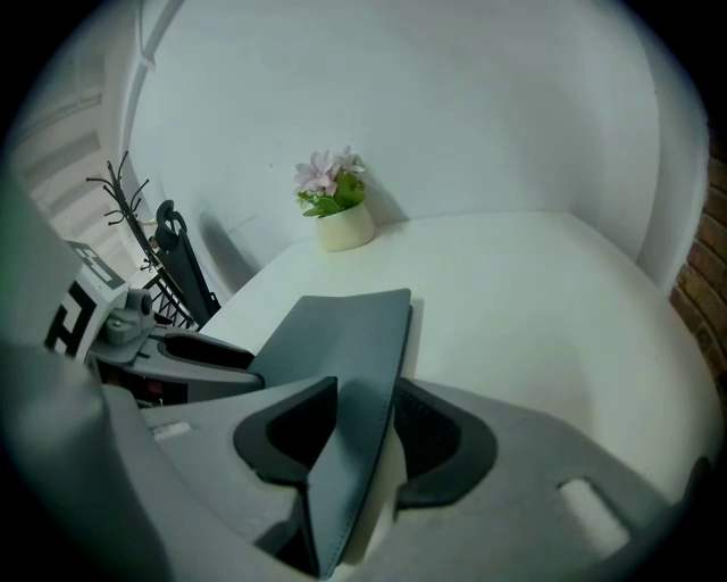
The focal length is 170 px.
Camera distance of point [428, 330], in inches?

~6.0 in.

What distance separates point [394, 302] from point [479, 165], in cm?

~37.2 cm.

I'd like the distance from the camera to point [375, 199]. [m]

~0.401 m.

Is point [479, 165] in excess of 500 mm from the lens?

No.

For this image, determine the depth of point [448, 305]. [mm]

~168 mm.

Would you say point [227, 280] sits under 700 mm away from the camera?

No.

